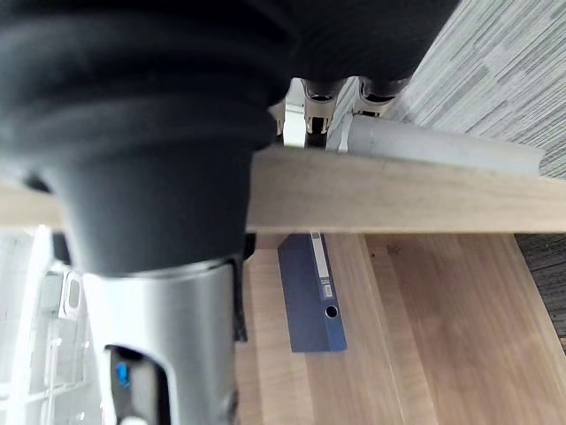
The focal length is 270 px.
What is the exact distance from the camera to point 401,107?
88.2cm

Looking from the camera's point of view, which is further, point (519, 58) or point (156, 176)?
point (519, 58)

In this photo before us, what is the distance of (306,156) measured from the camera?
0.120 metres

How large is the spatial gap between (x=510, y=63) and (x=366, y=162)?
759mm

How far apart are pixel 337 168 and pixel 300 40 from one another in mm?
67

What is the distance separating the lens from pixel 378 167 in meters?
0.127

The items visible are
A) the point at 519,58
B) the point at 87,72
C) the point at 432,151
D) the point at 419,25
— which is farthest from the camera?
the point at 519,58

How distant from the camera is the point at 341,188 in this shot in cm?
12.1

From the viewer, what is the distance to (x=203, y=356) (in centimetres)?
6.0

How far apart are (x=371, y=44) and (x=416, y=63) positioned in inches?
1.31

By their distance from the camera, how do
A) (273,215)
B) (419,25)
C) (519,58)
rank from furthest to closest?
(519,58) > (273,215) > (419,25)

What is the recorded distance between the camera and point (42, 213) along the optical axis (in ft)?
0.265

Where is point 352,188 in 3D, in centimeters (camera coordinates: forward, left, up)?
(12.3, -3.5, 1.6)

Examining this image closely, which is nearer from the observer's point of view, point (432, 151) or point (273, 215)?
point (273, 215)

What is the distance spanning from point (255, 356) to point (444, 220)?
1.917ft

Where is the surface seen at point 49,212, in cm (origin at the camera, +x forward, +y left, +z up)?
(8.3, 7.1, 0.3)

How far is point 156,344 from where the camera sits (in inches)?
2.32

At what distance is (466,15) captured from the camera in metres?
0.679

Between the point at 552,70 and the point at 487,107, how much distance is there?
13.6cm

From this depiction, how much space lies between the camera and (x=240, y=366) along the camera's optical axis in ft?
1.967

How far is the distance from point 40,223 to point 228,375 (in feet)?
0.254

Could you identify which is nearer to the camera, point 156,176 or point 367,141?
point 156,176

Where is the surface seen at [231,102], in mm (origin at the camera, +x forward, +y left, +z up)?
(52, 9, 23)
